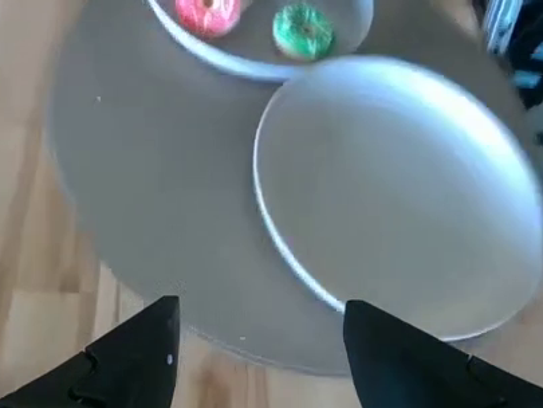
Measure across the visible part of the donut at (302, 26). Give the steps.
True size: about 4.9 cm
Opposite edges: (272, 32), (333, 32)
Size in pixels = 333 - 272 = 61 px
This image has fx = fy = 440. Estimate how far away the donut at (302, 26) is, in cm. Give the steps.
Distance from the camera = focal length * true size / size in pixels = 440 * 4.9 / 61 = 35.3 cm
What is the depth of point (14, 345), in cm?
22.9
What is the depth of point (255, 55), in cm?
33.8
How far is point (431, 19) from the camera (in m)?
0.423
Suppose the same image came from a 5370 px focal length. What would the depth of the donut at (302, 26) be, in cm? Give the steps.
Distance from the camera = focal length * true size / size in pixels = 5370 * 4.9 / 61 = 431.4 cm
